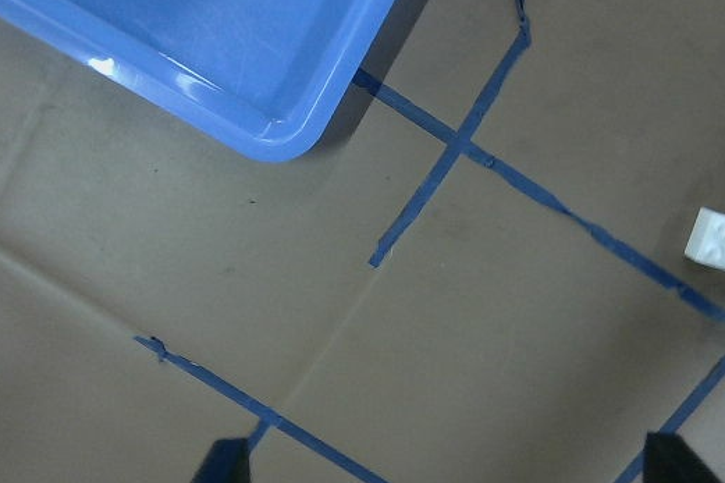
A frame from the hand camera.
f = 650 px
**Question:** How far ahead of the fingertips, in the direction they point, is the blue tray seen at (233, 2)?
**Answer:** Around 10.6 in.

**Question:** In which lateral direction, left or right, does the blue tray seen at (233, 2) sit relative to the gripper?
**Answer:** Left.

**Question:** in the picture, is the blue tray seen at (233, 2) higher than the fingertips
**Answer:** Yes.

